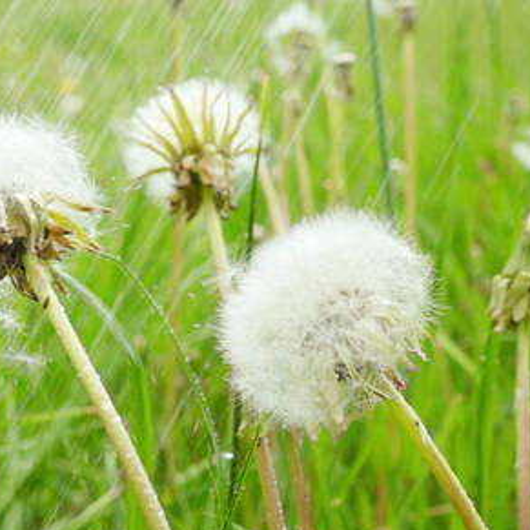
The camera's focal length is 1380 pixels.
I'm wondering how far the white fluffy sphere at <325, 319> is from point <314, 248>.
16 millimetres
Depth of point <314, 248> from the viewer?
275 millimetres
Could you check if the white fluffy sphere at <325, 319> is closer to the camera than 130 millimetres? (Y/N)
N
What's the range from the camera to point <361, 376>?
264 millimetres
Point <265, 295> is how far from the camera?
273 millimetres
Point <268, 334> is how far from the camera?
270 millimetres
